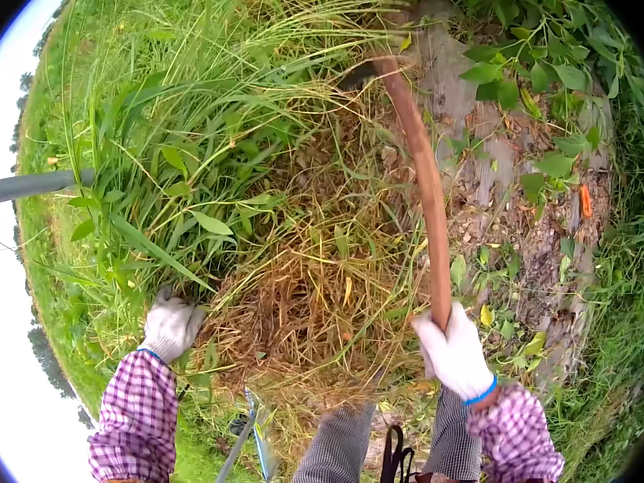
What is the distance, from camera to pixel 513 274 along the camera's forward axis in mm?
559

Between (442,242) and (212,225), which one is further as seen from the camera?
(212,225)

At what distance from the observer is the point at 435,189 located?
0.263 m

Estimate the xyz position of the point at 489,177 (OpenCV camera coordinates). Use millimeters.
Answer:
(448, -175, 535)

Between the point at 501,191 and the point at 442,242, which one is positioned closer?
the point at 442,242

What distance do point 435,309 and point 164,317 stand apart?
400mm

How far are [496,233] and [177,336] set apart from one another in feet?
2.566

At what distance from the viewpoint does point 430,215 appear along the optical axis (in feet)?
0.872

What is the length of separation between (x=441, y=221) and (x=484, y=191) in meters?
0.433

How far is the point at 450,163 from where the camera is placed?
1.847ft

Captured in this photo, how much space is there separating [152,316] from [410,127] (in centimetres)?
48.1

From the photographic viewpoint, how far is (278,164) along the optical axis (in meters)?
0.695

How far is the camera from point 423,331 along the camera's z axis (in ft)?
0.848

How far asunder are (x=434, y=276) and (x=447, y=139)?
44.0 centimetres

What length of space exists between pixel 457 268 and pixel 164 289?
0.703m

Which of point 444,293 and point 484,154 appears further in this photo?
point 484,154

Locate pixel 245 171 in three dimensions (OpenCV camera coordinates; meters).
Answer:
(-0.121, -0.112, 0.372)

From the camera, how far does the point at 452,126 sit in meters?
0.515

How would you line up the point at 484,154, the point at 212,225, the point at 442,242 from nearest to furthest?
the point at 442,242 < the point at 212,225 < the point at 484,154

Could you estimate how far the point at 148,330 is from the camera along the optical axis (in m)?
0.316

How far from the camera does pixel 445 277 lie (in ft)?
0.852

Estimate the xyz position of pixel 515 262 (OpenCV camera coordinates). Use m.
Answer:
(0.554, 0.054, 0.550)

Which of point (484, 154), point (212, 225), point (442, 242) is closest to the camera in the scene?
point (442, 242)
